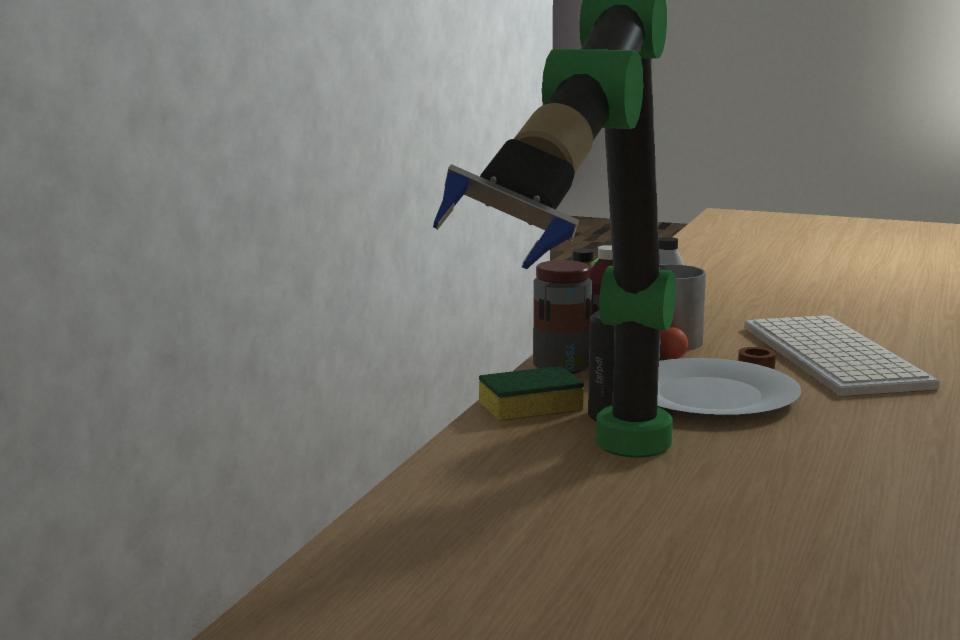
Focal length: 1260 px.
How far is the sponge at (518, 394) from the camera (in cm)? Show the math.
True size ≈ 12.1 cm
Edges: (479, 399), (582, 387)
Size in pixels = √((582 − 479)² + (399 − 387)²) = 104 px
Distance = focal length × true size / size in pixels = 1260 × 12.1 / 104 = 146.6 cm
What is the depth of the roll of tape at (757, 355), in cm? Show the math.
True size ≈ 4.8 cm
Edges: (738, 351), (775, 359)
Size in pixels = √((775 − 738)² + (359 − 351)²) = 38 px
Distance = focal length × true size / size in pixels = 1260 × 4.8 / 38 = 159.2 cm
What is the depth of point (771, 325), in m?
1.757
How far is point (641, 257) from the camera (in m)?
1.270
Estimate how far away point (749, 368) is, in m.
1.584
